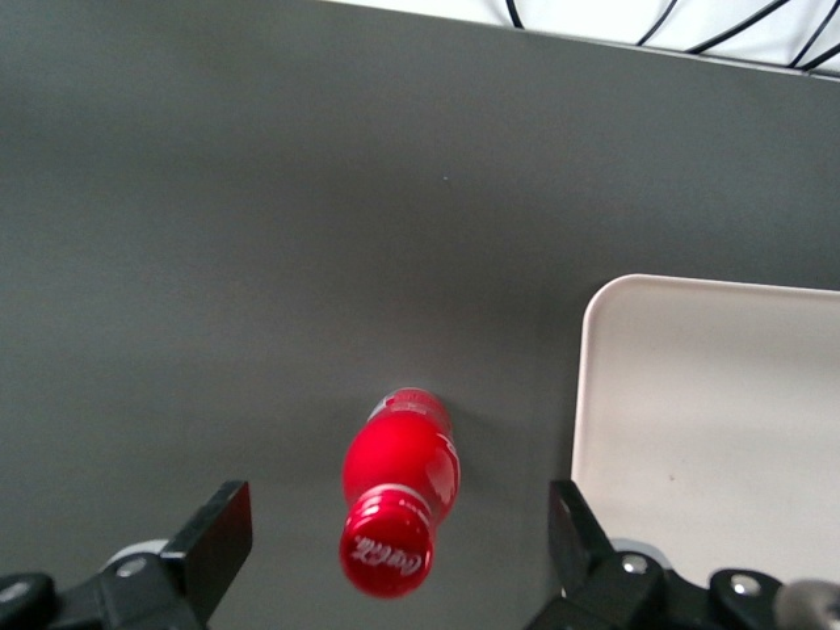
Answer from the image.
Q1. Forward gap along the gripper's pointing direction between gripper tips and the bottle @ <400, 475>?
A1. 0.016 m

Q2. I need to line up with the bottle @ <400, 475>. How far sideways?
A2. right: 0.001 m

